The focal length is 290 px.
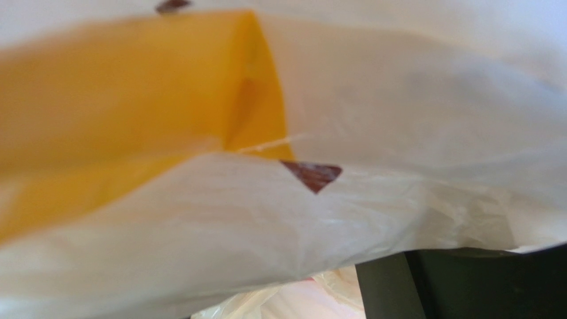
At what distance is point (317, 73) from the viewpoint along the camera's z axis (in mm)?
164

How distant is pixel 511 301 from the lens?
0.046m

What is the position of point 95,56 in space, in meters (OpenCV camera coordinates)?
(-0.091, -0.050, 0.139)

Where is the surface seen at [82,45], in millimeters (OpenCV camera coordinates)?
(-96, -55, 137)

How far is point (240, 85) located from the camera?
0.158 meters

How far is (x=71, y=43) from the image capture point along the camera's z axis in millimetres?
136

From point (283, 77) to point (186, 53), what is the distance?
0.054 metres

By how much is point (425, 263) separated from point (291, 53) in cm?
13.0

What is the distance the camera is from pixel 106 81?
140 millimetres

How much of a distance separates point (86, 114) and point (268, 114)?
9.0 cm

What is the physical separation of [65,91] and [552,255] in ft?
0.574

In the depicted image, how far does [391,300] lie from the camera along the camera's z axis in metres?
0.086

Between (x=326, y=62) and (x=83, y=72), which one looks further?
(x=326, y=62)

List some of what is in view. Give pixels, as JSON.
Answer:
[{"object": "bag", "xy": [332, 219]}]

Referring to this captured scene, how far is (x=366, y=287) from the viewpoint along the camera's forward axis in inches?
4.40

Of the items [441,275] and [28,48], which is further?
[28,48]

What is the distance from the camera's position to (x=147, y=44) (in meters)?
0.146
